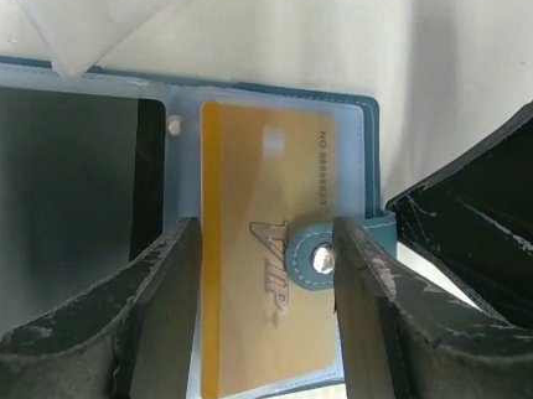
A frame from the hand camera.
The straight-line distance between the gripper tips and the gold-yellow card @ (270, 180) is 0.02 m.
